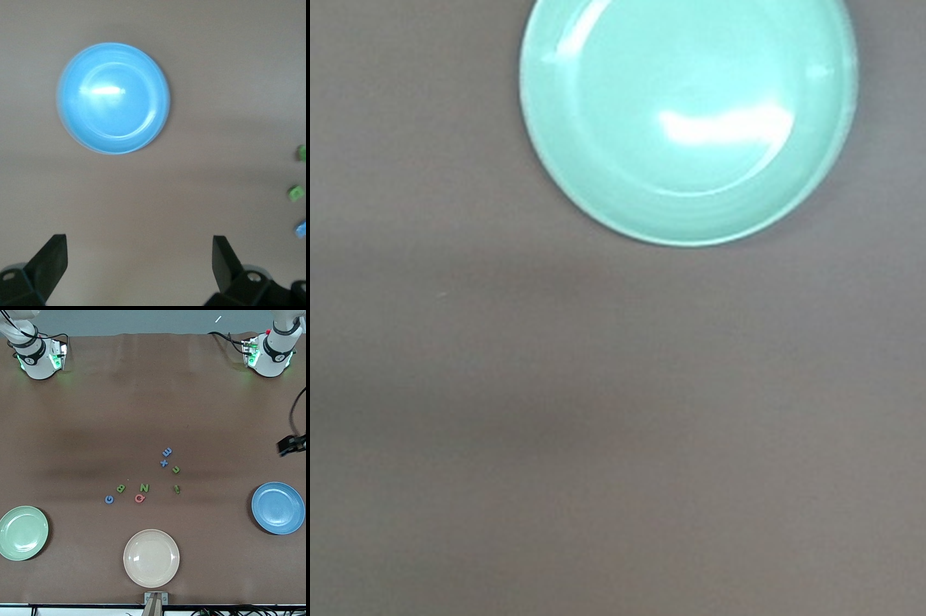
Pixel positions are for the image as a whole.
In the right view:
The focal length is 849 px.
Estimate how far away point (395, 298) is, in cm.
55.0
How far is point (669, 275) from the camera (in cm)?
54.6
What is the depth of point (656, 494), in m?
0.57
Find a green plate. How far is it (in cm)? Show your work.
Position in the image: (691, 73)
Endpoints: (518, 74), (857, 74)
Size in the image = 857 − 518 = 339 px
Real size ≈ 20.1 cm
Depth = focal length × real size / size in the image = 849 × 20.1 / 339 = 50.3 cm
